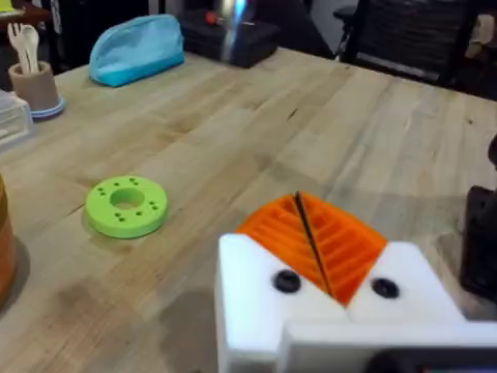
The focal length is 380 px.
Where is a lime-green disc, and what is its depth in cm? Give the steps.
Location: (126, 200)
Edge pixels: (85, 206), (167, 206)
Apparent size = 167 − 85 = 82 px
Real size ≈ 8.7 cm
Distance = focal length × real size / apparent size = 380 × 8.7 / 82 = 40.3 cm
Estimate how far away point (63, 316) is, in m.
0.32
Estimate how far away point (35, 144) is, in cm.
52.0
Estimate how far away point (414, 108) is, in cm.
71.3
